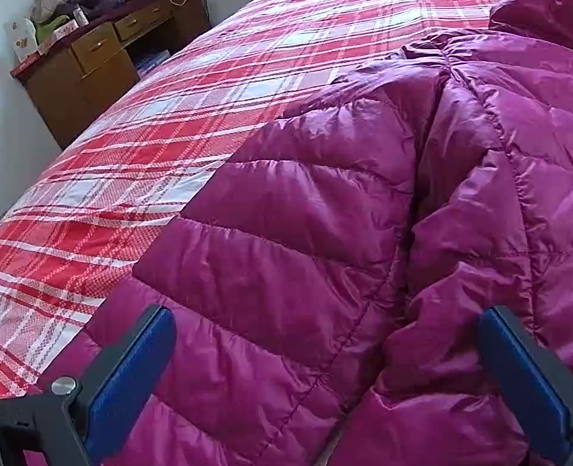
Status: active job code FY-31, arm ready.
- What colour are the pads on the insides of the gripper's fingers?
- Dark blue
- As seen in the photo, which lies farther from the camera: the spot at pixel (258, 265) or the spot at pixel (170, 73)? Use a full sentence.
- Ranking the spot at pixel (258, 265) and the spot at pixel (170, 73) by depth, the farther comes out as the spot at pixel (170, 73).
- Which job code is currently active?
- FY-31
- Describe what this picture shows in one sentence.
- A gripper with two blue-padded fingers is positioned over a shiny purple quilted jacket lying on a red and white plaid bed, with a wooden desk in the background.
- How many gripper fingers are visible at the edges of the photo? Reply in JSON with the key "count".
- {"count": 2}
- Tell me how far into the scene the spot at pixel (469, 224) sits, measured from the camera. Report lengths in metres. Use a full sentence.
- In this image, the depth of the spot at pixel (469, 224) is roughly 0.121 m.
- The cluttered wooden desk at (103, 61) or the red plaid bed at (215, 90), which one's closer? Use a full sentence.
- Checking the red plaid bed at (215, 90) against the cluttered wooden desk at (103, 61), the one with less depth is the red plaid bed.
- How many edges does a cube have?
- 12 edges
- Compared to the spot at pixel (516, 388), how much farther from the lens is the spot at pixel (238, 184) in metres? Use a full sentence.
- Subtracting the depth of the spot at pixel (516, 388) from that of the spot at pixel (238, 184) gives 0.134 m.
